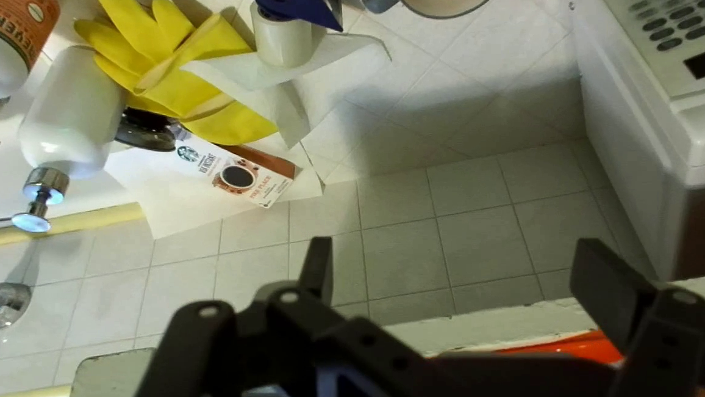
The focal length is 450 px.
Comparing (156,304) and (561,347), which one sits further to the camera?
(156,304)

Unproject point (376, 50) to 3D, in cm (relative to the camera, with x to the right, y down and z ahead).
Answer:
(2.7, -16.6, 50.8)

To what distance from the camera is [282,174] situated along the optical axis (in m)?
0.641

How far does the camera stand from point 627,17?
0.348m

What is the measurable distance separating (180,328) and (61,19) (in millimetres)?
485

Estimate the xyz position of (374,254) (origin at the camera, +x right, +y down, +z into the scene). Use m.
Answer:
(0.031, 0.078, 0.624)

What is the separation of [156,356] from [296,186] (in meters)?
0.605

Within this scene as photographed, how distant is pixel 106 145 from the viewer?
46.2cm

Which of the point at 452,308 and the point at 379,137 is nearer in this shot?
the point at 452,308

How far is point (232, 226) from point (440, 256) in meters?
0.326

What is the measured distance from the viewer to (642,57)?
1.064 feet

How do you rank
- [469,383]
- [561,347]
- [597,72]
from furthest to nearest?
[597,72], [561,347], [469,383]

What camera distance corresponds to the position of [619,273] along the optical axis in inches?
5.06

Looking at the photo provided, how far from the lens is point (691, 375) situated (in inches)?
3.12

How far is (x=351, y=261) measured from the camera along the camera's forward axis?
2.053ft

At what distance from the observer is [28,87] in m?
0.540

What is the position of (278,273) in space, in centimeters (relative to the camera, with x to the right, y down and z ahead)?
(-10.5, 10.7, 64.1)

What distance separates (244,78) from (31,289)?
54.7 cm

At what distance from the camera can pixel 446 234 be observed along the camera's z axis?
0.618 m

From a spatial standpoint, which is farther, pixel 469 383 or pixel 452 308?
pixel 452 308

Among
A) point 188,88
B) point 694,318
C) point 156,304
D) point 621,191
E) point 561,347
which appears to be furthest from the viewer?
point 156,304

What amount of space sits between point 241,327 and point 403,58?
46.3 cm
